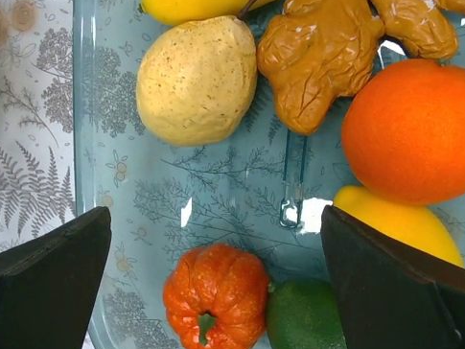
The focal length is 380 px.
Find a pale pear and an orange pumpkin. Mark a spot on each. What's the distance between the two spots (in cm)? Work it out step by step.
Pale pear: at (197, 79), depth ≈ 20.6 cm
Orange pumpkin: at (217, 299), depth ≈ 24.6 cm
Difference in the image plane ≈ 13.5 cm
Depth difference = 24.6 - 20.6 = 4.0 cm
Total distance = √(difference in the image plane² + depth difference²) = √(13.5² + 4.0²) = 14.1 cm
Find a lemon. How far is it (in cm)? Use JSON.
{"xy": [401, 225], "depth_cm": 19.3}
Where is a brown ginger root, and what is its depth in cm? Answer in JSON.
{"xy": [348, 29], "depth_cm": 20.4}
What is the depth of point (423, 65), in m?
0.177
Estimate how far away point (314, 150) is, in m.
0.259
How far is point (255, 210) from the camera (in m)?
0.283
